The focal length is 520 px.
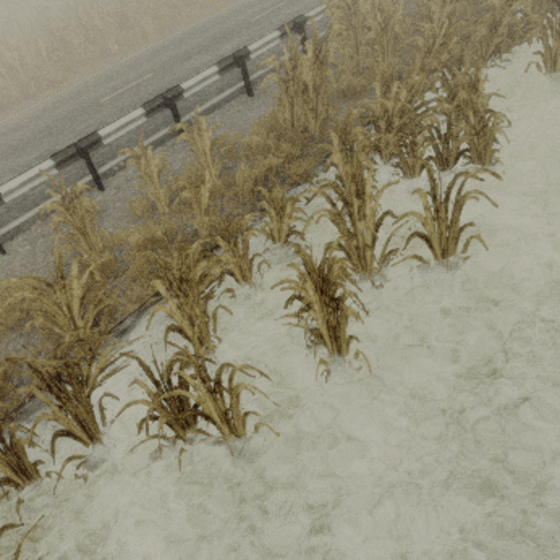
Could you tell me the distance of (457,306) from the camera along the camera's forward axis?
242 inches

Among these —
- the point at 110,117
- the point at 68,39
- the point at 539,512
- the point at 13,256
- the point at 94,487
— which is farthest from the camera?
the point at 68,39

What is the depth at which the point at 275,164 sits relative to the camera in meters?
7.84

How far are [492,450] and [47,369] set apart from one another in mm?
3871

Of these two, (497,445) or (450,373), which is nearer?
(497,445)

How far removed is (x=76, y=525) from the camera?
493 cm

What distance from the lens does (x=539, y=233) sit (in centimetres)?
681

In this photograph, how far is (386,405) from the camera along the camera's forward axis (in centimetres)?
533

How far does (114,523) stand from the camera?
488 cm

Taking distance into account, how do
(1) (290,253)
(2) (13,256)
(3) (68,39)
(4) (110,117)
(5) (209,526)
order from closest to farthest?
(5) (209,526)
(1) (290,253)
(2) (13,256)
(4) (110,117)
(3) (68,39)

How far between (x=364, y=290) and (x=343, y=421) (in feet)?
5.30

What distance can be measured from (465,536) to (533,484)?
0.71 metres

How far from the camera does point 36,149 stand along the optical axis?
35.4 ft

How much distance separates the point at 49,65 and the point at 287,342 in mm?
16176

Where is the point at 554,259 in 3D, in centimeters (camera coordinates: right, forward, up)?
(309, 641, 26)

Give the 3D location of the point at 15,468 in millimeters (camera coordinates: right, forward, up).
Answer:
(-2442, 4602, -1721)

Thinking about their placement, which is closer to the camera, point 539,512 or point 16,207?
point 539,512

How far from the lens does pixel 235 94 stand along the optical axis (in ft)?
36.1

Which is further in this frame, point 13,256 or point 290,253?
point 13,256

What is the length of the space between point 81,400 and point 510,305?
15.1ft

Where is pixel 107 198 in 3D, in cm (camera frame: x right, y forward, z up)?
(-302, 859, 143)

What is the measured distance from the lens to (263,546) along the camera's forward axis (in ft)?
14.7

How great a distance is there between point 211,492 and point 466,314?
3.30 meters
